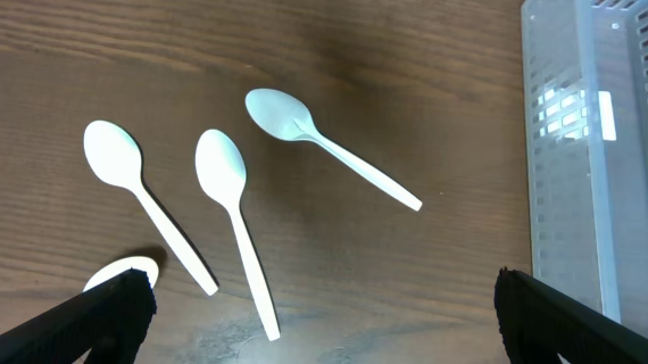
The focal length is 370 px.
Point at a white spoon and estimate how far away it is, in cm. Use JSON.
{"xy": [219, 163], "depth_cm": 29.3}
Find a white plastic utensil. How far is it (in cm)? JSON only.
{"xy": [110, 147], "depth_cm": 29.2}
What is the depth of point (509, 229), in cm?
29.9
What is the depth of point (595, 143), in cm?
22.4
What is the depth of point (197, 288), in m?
0.276
